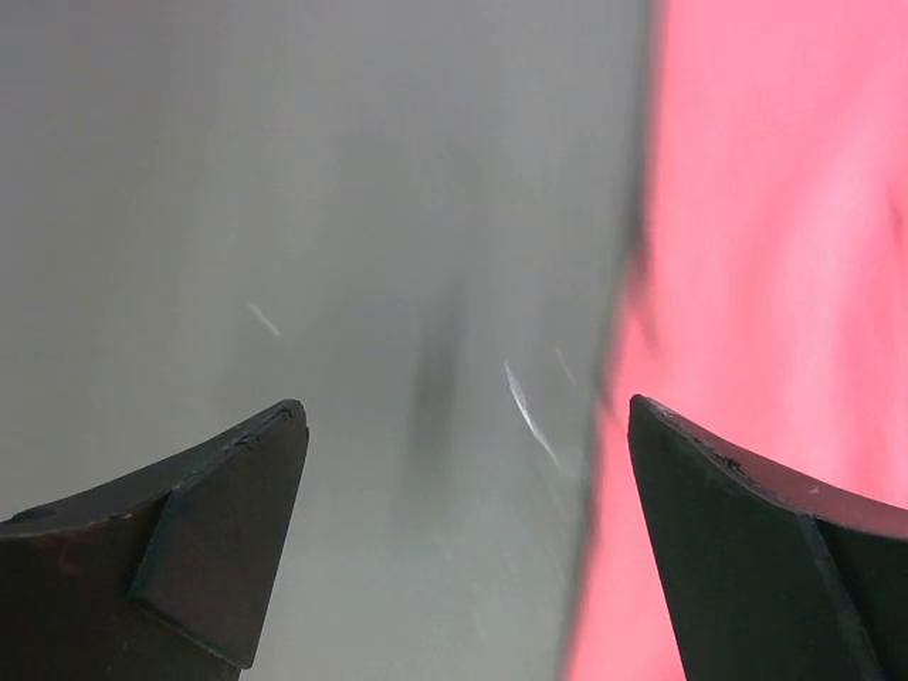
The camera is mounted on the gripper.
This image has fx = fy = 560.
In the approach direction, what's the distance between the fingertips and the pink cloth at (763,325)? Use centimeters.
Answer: 8.3 centimeters
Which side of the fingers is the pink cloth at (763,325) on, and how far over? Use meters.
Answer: 0.133 meters right
